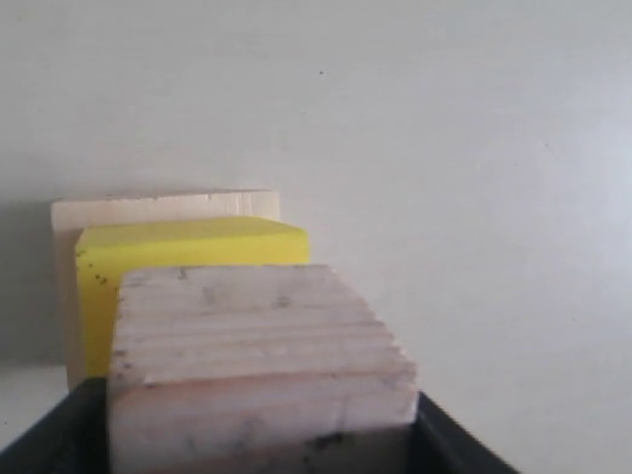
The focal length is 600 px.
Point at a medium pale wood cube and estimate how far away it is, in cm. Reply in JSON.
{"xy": [264, 391], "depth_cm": 9.1}
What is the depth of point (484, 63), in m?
0.322
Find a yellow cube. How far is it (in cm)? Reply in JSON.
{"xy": [114, 249], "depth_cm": 14.9}
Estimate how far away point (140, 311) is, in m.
0.112
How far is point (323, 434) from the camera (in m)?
0.095
